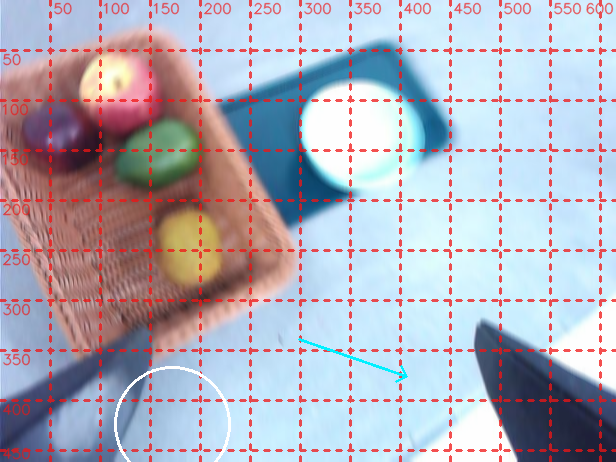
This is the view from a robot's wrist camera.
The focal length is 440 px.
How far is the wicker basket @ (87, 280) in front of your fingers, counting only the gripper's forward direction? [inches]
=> It's 9.7 inches.
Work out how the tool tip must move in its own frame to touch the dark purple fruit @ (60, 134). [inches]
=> 8.8 inches left, 0.6 inches up and 11.2 inches forward, relative to the hand.
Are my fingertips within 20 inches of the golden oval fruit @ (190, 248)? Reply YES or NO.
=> YES.
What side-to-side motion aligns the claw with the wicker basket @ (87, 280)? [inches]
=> 8.0 inches left, approximately.
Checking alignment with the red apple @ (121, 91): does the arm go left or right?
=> That's left.
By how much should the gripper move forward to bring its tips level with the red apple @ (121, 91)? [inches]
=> The red apple @ (121, 91): 12.1 inches.
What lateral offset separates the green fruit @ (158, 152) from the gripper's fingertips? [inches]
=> Best guess: 5.7 inches left.
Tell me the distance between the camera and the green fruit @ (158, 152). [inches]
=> 15.8 inches.
